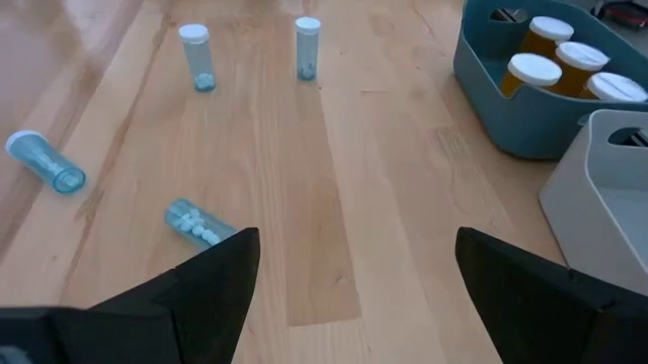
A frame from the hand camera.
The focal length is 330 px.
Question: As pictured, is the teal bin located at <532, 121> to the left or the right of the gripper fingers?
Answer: right

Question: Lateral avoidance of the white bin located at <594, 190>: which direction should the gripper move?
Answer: left

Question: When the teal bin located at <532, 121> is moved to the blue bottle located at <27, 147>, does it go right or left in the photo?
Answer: left

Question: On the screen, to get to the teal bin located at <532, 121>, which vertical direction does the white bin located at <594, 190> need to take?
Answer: up

